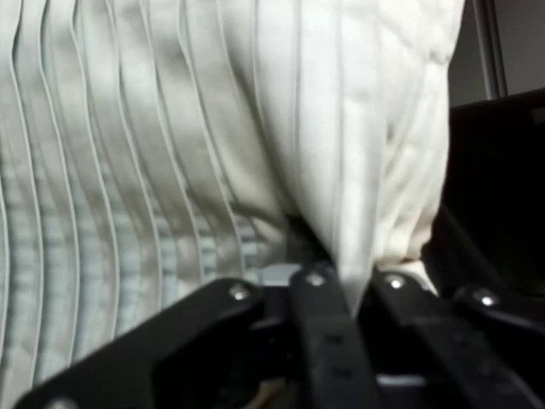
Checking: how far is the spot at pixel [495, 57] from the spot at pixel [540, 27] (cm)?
I get 8.7 cm.
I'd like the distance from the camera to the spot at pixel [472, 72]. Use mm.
Its depth is about 1125 mm.
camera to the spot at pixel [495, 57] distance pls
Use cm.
109.6 cm, roughly.
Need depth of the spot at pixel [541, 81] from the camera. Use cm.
Estimated at 105.8 cm.
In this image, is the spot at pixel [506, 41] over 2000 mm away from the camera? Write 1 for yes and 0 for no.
0
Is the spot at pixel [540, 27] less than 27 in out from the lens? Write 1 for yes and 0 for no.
0
